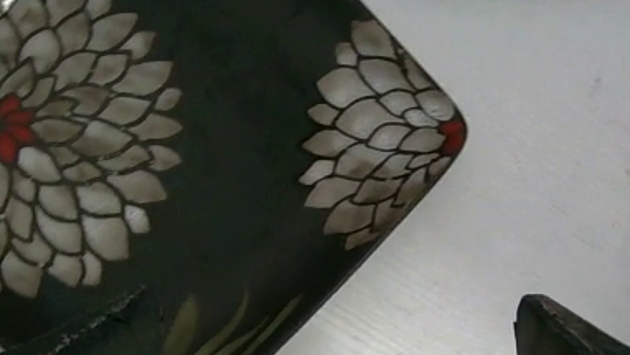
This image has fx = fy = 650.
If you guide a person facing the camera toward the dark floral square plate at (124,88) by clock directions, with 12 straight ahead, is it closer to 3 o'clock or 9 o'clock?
3 o'clock
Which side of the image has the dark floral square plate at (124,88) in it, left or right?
left
